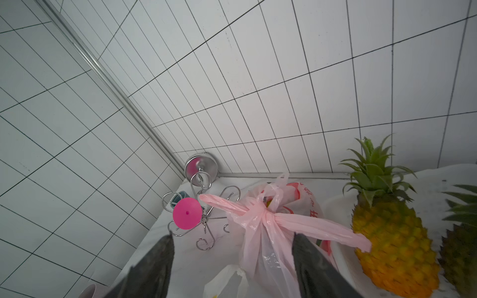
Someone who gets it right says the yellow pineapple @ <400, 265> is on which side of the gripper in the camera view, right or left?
Right.

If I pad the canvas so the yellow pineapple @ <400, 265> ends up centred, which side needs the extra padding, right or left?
Right.

